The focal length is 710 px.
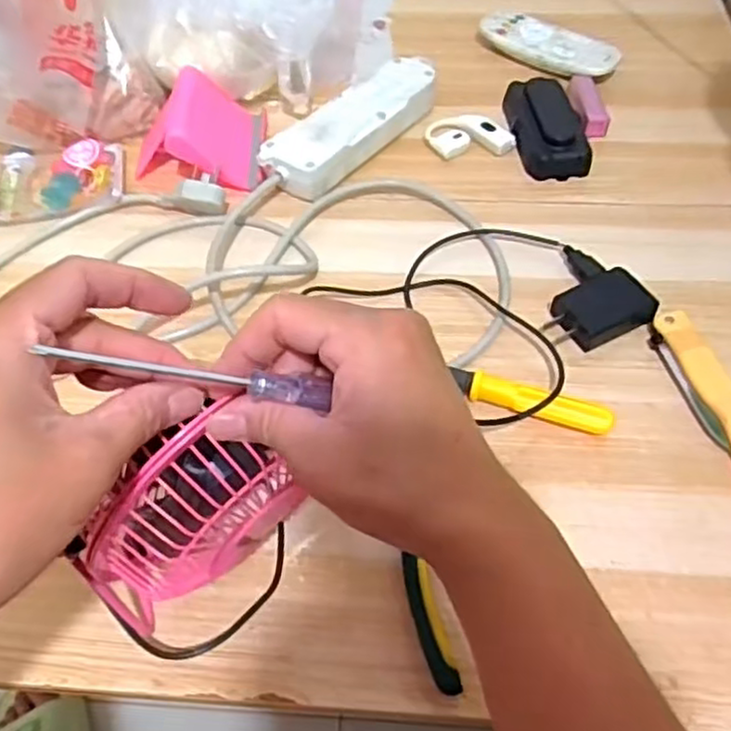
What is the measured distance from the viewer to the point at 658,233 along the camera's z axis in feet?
1.69

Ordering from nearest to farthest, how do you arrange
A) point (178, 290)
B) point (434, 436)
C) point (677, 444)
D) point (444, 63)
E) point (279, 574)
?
point (434, 436)
point (178, 290)
point (279, 574)
point (677, 444)
point (444, 63)

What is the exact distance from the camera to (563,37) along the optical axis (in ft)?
2.10

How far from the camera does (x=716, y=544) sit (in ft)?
1.24

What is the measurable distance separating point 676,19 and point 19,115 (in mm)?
614

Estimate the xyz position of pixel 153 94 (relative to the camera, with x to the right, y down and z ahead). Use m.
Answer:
(-0.174, -0.223, 0.585)

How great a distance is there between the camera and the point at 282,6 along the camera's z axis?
55.8 cm

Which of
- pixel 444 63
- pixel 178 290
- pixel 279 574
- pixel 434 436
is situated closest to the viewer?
pixel 434 436

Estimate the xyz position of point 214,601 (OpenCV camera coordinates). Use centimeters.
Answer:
(-7.8, 12.2, 36.7)

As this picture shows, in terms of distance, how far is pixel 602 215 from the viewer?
52.5 centimetres

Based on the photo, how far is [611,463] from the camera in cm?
40.8

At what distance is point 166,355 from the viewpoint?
0.27 m

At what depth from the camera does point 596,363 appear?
448mm

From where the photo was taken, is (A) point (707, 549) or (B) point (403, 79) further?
(B) point (403, 79)

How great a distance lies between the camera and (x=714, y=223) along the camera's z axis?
0.52 metres

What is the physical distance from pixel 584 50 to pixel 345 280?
327 mm

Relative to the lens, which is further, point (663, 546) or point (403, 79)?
point (403, 79)

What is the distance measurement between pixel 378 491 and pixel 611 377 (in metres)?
0.26

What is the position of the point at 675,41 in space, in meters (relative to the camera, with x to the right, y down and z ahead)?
(0.297, -0.310, 0.682)

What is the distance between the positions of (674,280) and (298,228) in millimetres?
265

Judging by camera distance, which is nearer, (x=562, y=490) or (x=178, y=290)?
(x=178, y=290)

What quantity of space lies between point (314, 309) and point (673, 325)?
29.1 cm

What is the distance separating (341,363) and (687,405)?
278 millimetres
